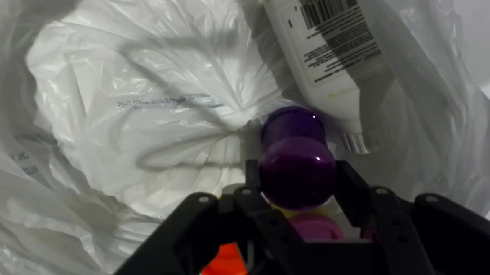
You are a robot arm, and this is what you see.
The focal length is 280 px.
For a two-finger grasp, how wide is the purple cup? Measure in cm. Approx. 3.7 cm
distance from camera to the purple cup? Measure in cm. Approx. 14.3 cm
